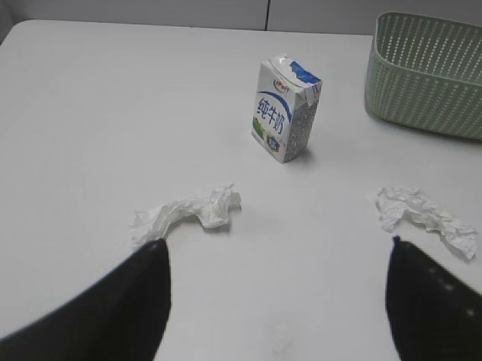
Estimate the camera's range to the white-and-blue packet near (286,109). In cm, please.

42.7 cm

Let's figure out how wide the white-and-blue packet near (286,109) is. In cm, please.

6.9 cm

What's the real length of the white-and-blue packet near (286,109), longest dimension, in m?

0.114 m

